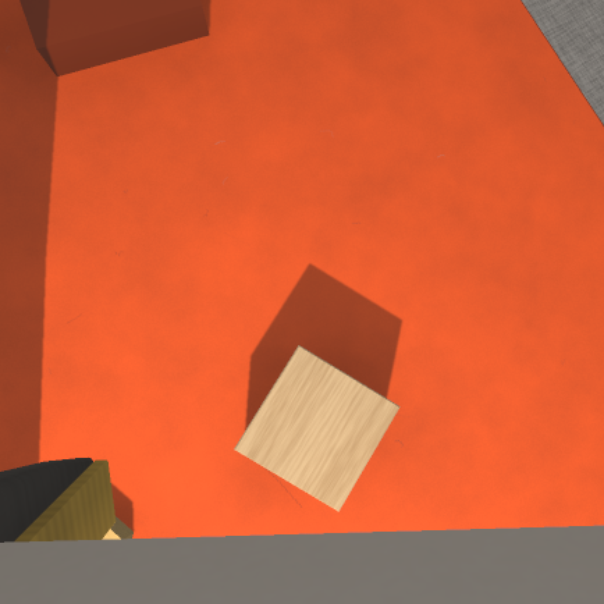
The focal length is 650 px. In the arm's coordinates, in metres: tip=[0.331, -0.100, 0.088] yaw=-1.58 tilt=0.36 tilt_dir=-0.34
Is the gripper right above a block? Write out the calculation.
Block: pixel (318, 427)
Going straight down, the gripper lands at: (330, 434)
Gap right in the picture ≈ -0.006 m
Gap up in the picture ≈ 0.003 m
Picture right, in the arm's axes = (cos(yaw), sin(yaw)) = (cos(-1.58), sin(-1.58)) = (-0.009, -1.000)
Picture up, in the arm's axes = (-sin(yaw), cos(yaw)) = (1.000, -0.009)
Move = gap right · picture right + gap up · picture up = -0.006 · (-0.009, -1.000) + 0.003 · (1.000, -0.009) = (0.003, 0.006) m
Goal = tip + move = (0.331, -0.100) + (0.003, 0.006) = (0.334, -0.094) m
Length of the move = √(0.003² + 0.006²) = 0.007 m
Lined up (within 0.02 m)? 0.007 < 0.02, so yes
